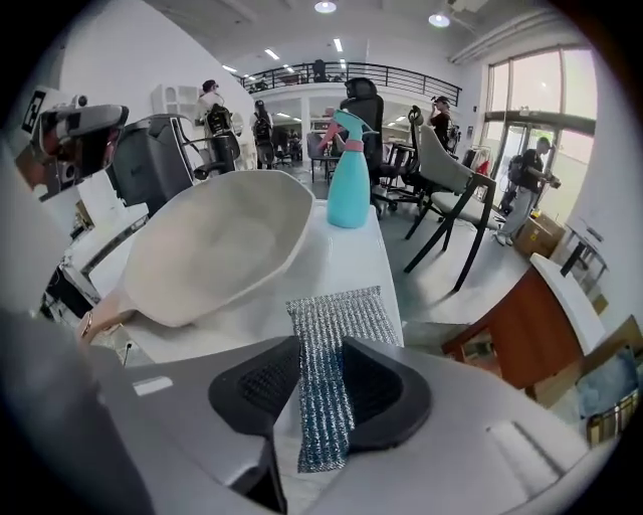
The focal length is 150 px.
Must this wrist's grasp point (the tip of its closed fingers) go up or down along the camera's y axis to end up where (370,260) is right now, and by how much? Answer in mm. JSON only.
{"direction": "up", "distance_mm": 57}

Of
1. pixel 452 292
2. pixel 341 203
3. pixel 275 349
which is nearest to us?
pixel 275 349

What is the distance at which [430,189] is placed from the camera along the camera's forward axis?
1289mm

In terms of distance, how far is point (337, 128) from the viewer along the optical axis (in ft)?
0.671

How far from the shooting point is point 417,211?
5.211 feet

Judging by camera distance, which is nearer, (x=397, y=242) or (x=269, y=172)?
(x=269, y=172)

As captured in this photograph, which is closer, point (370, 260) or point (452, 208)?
point (370, 260)

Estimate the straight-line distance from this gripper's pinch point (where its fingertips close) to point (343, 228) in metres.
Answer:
0.212

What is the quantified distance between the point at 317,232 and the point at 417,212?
1818 mm

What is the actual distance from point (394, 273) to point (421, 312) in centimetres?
28.8

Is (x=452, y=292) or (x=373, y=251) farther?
(x=452, y=292)

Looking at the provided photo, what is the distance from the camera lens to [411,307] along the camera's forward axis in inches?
28.12

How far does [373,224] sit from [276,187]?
0.654 feet

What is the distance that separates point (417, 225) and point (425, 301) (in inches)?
24.44

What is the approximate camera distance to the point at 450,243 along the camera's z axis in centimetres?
112.9

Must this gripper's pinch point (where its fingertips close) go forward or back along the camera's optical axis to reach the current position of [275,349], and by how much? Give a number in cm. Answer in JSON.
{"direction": "back", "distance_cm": 4.1}

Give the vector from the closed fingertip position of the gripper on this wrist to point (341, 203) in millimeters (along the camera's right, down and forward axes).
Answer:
(45, -157, 150)

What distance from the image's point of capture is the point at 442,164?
50.1cm

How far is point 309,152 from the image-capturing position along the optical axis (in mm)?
2178

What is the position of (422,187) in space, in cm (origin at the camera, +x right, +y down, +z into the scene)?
(109.7, -80.1, 134.5)

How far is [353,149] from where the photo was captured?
21.3 centimetres

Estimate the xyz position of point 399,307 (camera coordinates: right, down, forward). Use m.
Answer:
(0.416, 0.235, 0.724)

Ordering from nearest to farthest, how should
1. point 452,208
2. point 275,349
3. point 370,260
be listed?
point 275,349 → point 370,260 → point 452,208

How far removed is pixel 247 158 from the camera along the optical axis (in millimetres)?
2904

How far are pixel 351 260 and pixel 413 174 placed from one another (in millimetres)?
1654

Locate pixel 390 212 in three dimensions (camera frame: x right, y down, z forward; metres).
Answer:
(0.770, -0.543, 1.525)

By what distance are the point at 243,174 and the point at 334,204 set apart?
0.196 metres
